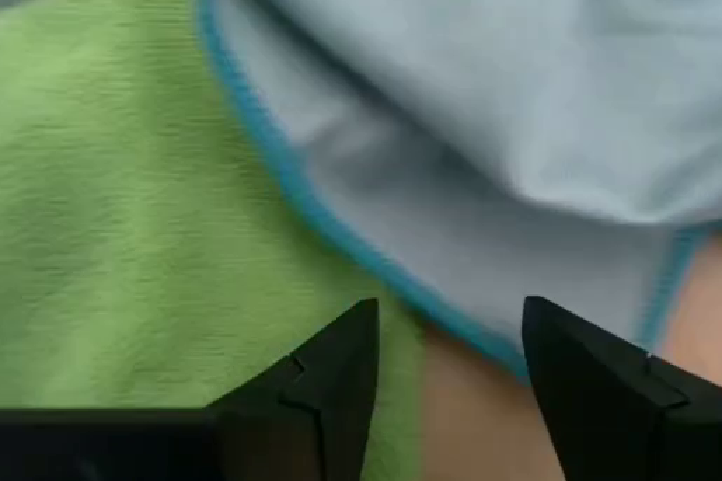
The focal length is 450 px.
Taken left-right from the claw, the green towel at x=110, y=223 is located 8 centimeters to the left.
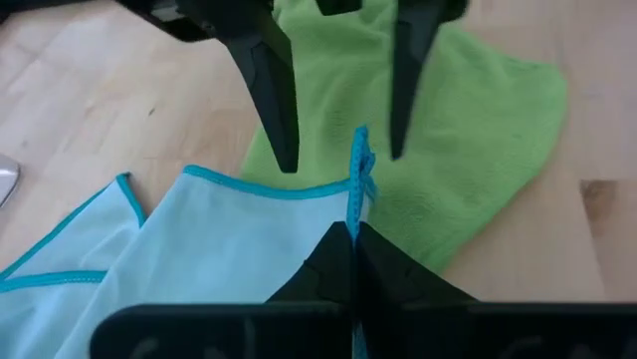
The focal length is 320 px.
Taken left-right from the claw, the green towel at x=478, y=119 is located 8 centimeters to the right.
